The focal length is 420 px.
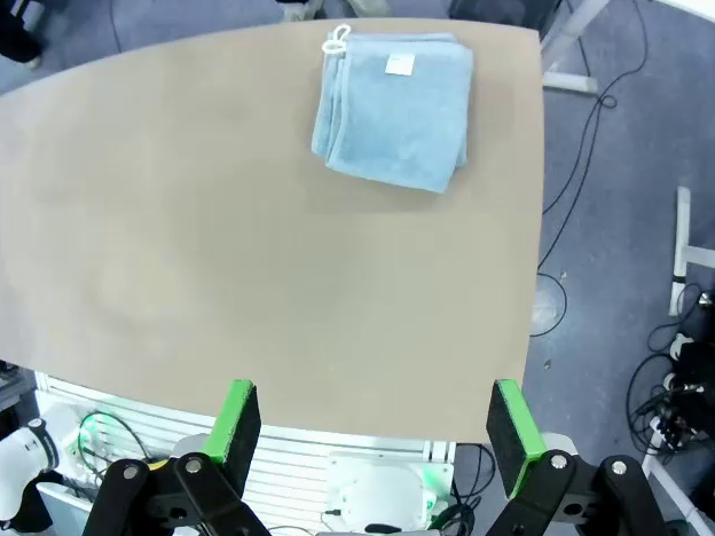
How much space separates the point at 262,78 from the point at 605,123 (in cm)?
126.1

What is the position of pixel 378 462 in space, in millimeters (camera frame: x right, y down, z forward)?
(39, 363, 719)

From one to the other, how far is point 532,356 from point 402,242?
42.52 inches

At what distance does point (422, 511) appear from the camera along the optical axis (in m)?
0.640

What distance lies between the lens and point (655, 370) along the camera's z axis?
1305 millimetres

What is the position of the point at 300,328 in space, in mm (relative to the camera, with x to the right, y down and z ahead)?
(-79, 84, 572)

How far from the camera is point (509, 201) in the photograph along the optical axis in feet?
1.683

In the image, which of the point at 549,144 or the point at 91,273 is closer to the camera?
the point at 91,273

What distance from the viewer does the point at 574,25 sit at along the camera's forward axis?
30.60 inches

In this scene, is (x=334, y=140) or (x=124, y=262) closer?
(x=334, y=140)

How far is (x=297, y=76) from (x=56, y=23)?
2.135 metres

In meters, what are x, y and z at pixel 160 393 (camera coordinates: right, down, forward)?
(-0.332, 0.209, 0.624)

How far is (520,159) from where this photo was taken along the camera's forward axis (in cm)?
50.4

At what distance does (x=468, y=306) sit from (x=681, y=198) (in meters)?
1.286

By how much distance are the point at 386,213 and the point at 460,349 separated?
0.208 metres

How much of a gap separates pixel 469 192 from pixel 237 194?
31.5cm

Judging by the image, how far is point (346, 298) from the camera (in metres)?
0.558

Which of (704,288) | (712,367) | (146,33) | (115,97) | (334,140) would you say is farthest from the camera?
(146,33)

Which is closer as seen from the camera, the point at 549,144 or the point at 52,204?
the point at 52,204

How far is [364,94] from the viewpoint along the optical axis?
1.606ft

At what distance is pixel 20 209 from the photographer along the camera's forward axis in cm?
62.6

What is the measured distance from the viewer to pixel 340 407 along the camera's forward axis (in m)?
0.580

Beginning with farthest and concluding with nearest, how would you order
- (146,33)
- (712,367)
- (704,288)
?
1. (146,33)
2. (704,288)
3. (712,367)
